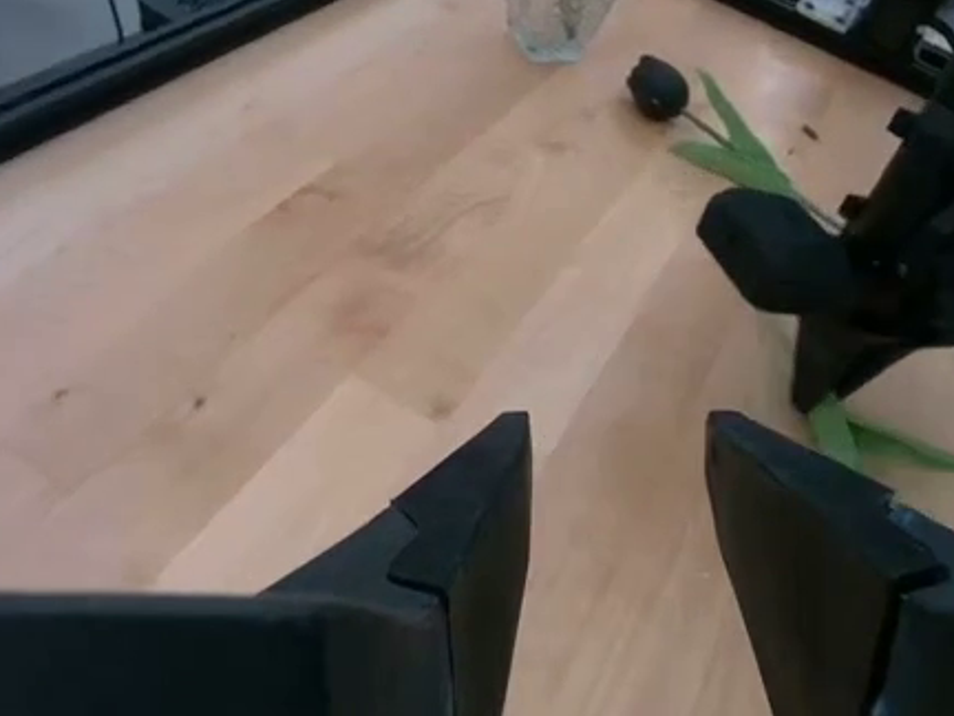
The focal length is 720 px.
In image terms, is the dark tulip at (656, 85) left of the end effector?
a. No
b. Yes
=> a
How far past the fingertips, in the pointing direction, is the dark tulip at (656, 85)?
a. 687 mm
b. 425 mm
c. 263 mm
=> b
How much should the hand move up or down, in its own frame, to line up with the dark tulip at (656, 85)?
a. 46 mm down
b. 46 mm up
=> b
